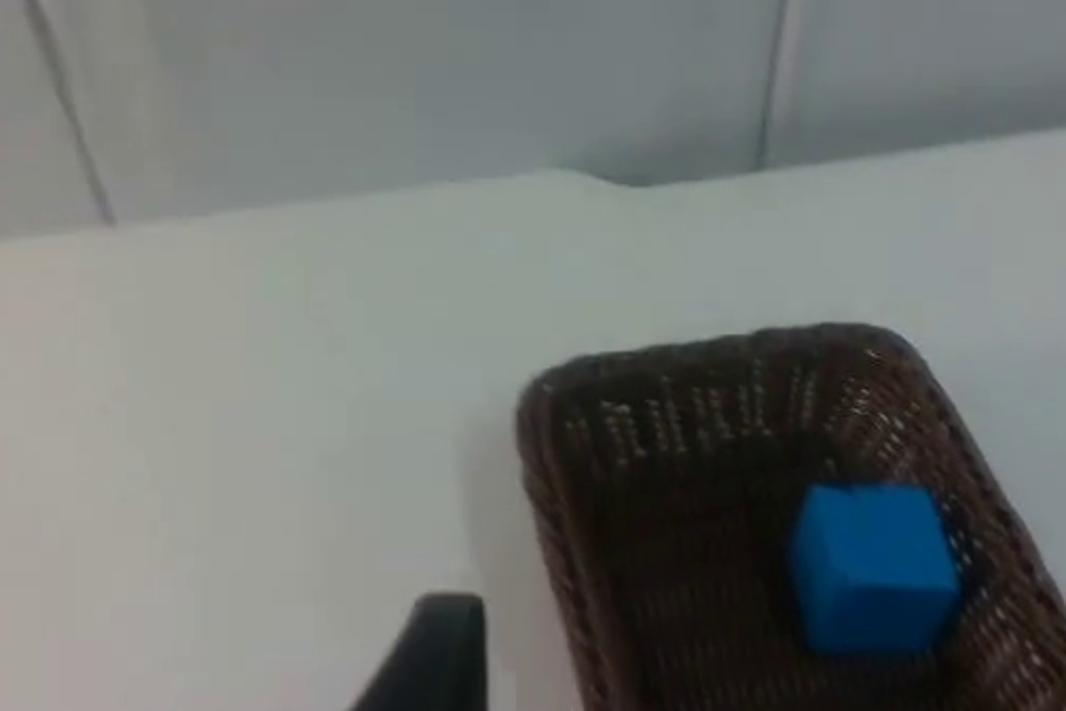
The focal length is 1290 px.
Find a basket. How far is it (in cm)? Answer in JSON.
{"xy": [673, 458], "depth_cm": 61.1}
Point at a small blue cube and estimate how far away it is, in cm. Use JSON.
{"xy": [870, 563], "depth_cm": 52.0}
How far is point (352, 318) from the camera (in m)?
0.701
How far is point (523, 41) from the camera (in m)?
0.715
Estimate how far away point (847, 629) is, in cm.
53.4
